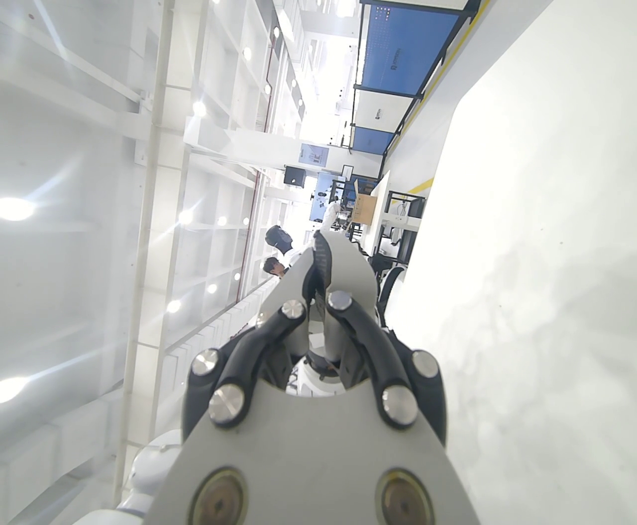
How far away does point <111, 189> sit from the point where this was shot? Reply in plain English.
The distance from the camera to point <111, 189> is 2.85 m.
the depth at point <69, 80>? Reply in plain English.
Point <69, 80> is at a depth of 2.36 m.
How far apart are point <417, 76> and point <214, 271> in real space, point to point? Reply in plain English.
A string stretched from point <417, 76> to point <214, 271> would measure 4.93 m.
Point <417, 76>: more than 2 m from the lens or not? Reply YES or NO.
YES.
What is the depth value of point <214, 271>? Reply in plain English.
The image puts point <214, 271> at a depth of 4.87 m.
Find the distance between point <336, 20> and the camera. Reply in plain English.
Point <336, 20> appears at a camera distance of 5.03 m.
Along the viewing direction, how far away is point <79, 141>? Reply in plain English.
In camera coordinates, point <79, 141> has a depth of 2.47 m.
